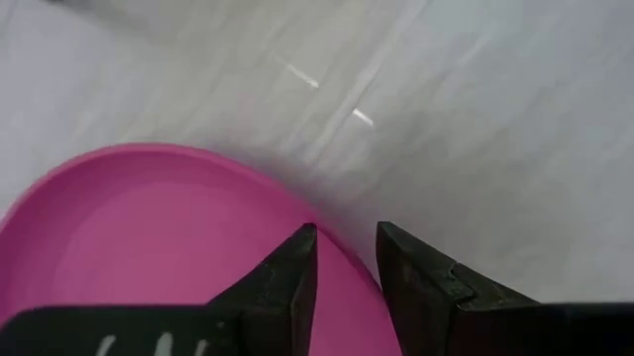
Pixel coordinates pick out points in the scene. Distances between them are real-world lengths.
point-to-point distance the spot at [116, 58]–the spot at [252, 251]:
11.6 cm.
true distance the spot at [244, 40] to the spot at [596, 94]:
13.9 cm.
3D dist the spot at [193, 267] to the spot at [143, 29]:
11.5 cm.
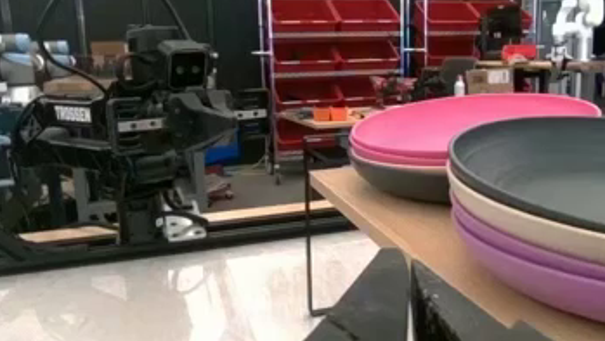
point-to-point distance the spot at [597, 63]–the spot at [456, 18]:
149.3 cm.
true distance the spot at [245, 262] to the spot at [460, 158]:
45.6 cm.
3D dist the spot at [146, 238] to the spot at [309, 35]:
330.5 cm.
